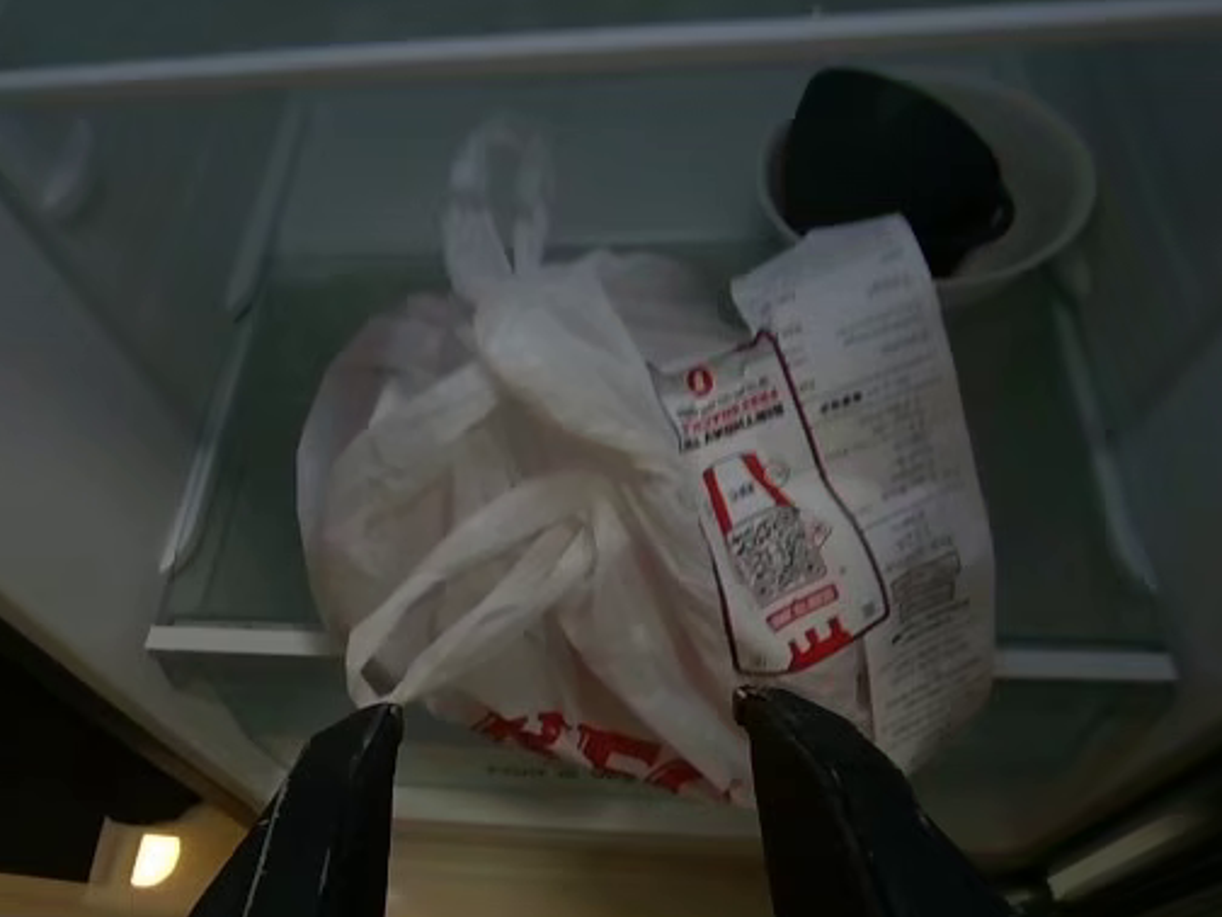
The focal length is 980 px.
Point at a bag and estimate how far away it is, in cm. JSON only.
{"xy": [515, 581], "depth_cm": 31.4}
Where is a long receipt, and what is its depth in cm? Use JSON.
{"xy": [820, 435], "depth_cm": 30.5}
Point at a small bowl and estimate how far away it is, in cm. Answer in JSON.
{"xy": [1043, 156], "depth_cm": 48.3}
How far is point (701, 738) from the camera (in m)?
0.33
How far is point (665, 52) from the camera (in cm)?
29.2
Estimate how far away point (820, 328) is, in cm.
29.7
